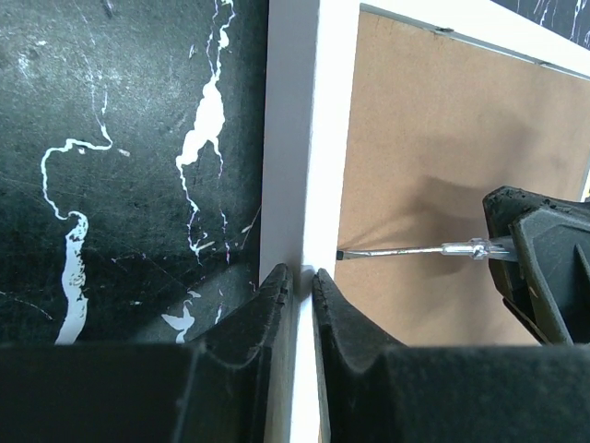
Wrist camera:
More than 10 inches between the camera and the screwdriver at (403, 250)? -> no
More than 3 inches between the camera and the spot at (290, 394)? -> yes
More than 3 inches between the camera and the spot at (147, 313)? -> yes
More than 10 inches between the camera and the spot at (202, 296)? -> no
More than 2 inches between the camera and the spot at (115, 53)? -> yes
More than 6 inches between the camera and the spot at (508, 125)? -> yes
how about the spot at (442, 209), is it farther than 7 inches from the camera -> yes
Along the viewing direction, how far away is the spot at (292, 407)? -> Approximately 6.0 inches.
